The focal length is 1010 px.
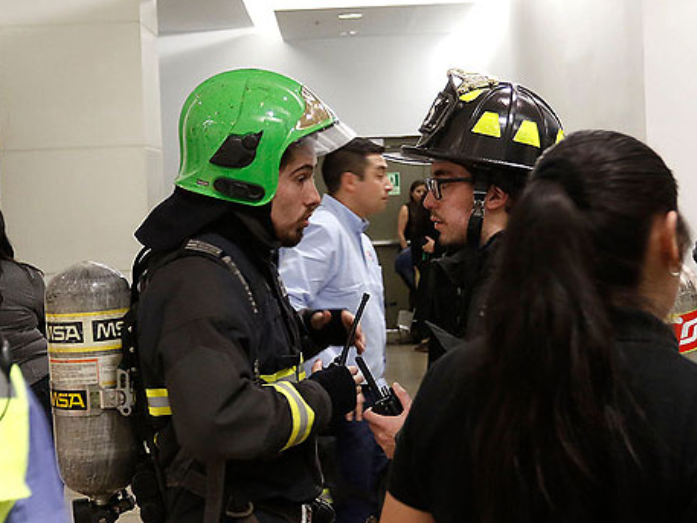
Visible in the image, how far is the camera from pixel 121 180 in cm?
842

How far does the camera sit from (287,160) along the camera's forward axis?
7.57 feet

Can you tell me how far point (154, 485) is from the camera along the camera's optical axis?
2.17m

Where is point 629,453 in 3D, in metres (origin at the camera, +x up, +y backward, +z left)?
(-0.23, -1.21, -0.33)

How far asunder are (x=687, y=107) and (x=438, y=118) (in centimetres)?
342

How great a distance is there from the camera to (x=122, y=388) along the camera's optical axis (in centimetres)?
221

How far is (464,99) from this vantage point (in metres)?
2.55

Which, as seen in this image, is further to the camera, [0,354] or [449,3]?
[449,3]

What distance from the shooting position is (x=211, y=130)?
2.28 m

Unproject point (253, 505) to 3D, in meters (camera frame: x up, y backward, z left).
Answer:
(-0.50, -2.08, 0.19)

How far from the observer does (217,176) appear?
220cm

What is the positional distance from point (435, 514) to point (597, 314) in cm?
36

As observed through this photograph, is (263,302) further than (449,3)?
No

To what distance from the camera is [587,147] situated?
135cm

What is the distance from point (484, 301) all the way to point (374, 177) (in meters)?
3.23

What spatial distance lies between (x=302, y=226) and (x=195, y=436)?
627 mm

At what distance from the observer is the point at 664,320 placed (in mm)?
1341

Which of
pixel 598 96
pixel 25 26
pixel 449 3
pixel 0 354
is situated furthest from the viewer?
pixel 449 3

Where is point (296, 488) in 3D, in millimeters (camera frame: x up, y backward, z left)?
(-477, -2119, 109)

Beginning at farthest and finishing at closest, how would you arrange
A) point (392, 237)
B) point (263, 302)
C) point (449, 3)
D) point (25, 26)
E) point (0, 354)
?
point (392, 237), point (449, 3), point (25, 26), point (263, 302), point (0, 354)

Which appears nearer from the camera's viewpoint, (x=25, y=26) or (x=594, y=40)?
(x=594, y=40)

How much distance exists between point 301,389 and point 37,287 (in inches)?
96.8

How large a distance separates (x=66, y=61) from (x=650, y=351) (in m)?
7.86
